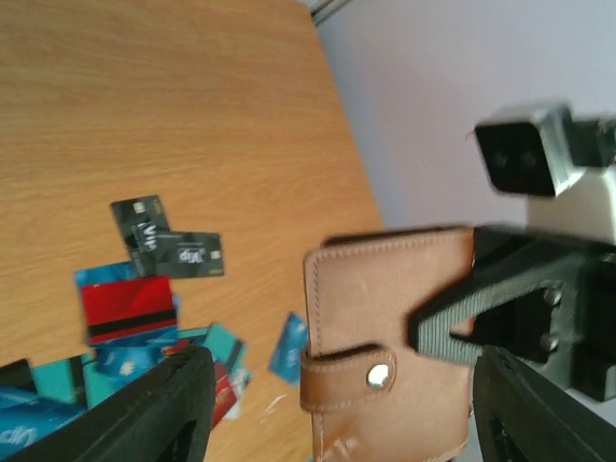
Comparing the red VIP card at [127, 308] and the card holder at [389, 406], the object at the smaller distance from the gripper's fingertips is the card holder.
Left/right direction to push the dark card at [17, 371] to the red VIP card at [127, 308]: right.
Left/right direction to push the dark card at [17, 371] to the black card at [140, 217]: right.
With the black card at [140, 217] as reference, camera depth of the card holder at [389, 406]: closer.
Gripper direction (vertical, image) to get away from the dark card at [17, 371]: up.
